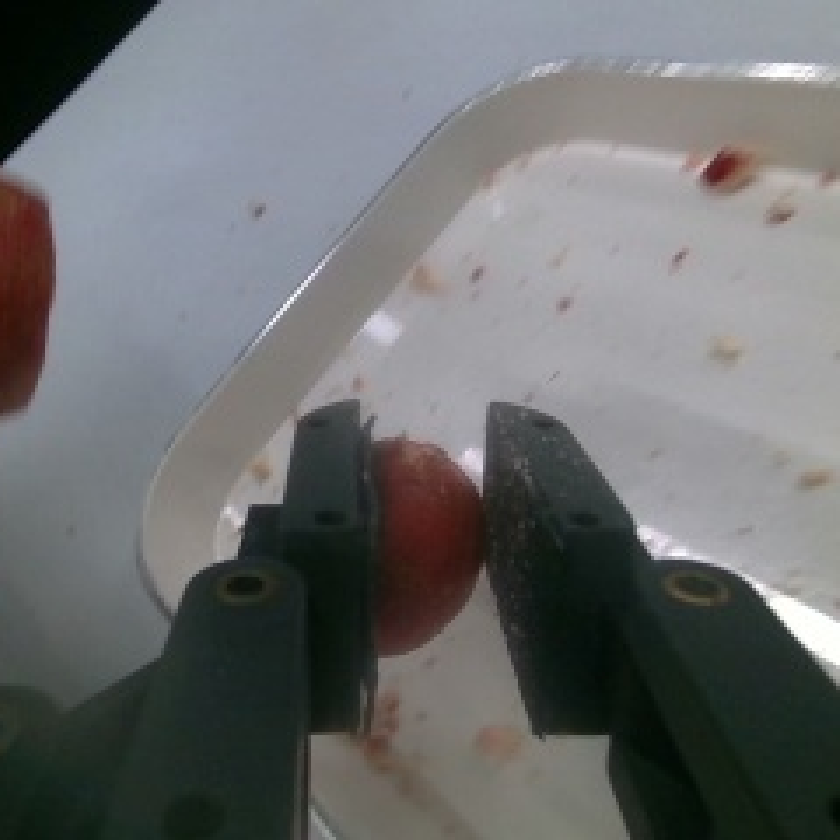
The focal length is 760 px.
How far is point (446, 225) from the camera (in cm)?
19.1
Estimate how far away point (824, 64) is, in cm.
15.9
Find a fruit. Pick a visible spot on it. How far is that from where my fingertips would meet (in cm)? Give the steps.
Where the fingertips would meet: at (416, 463), depth: about 11.2 cm
Fruit: at (425, 491), depth: about 9.5 cm
Forward = object depth - fingertip depth = 9.5 - 11.2 = -1.7 cm
Right of the fingertips: about 0.0 cm
Down from the fingertips: about 0.3 cm
Total distance = sqrt(forward^2 + right^2 + down^2) = sqrt((-1.7)^2 + 0.0^2 + 0.3^2) = 1.7 cm
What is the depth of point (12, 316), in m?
0.085
